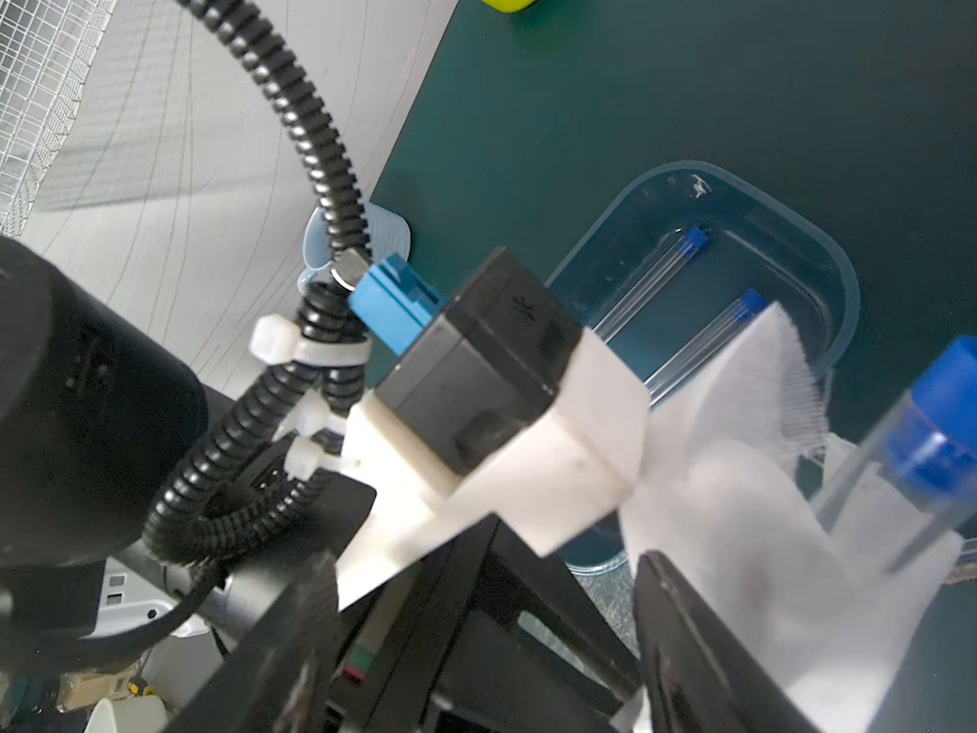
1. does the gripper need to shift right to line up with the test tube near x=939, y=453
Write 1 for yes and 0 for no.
1
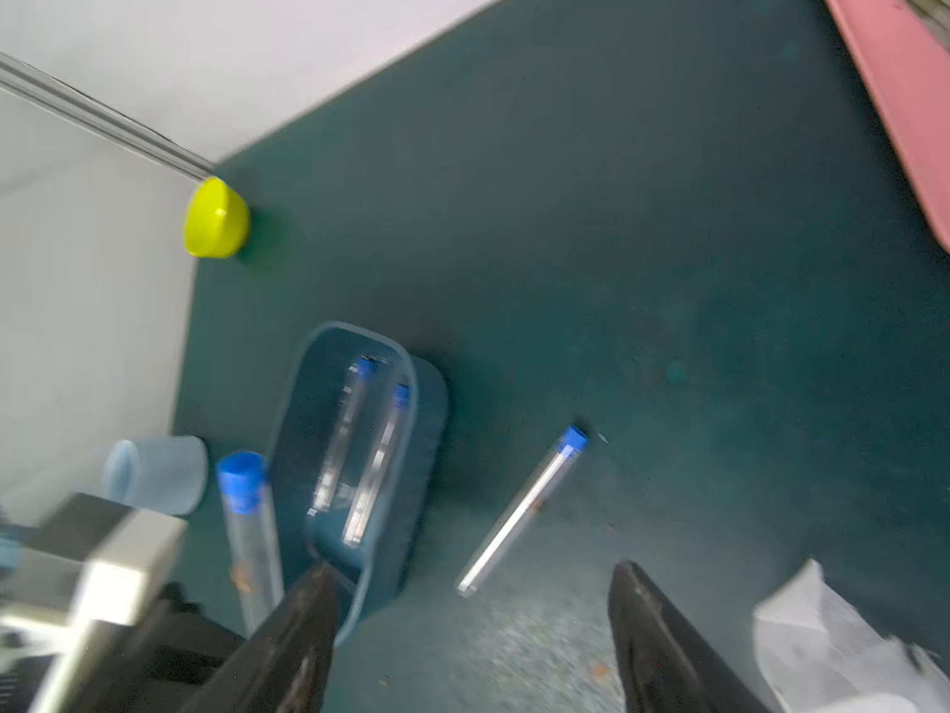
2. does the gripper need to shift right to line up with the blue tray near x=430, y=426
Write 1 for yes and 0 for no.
0
